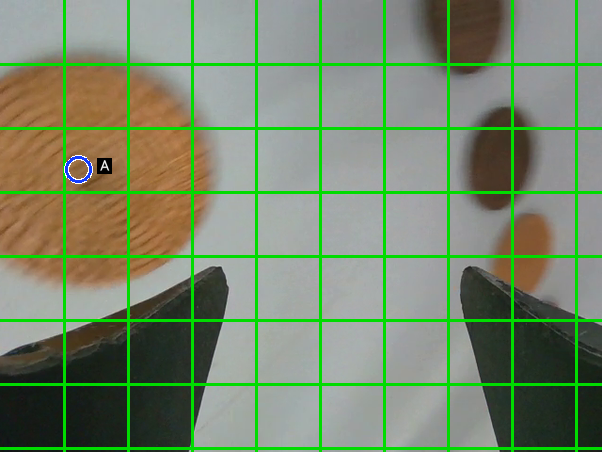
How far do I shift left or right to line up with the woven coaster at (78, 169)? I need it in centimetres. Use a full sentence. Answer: Lining my fingers up with the woven coaster at (78, 169) takes a sideways move of 12.8 centimetres to the left.
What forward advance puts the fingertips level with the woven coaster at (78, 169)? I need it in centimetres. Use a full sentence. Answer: The approach depth from the fingertips to the woven coaster at (78, 169) is about 6.3 centimetres.
